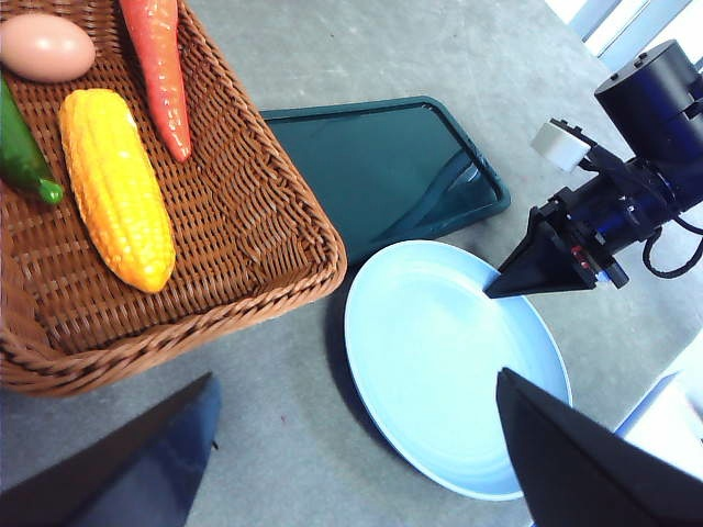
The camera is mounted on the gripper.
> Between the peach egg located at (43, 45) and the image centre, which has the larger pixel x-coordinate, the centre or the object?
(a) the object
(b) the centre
b
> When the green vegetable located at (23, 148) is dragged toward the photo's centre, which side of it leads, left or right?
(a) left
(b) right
b
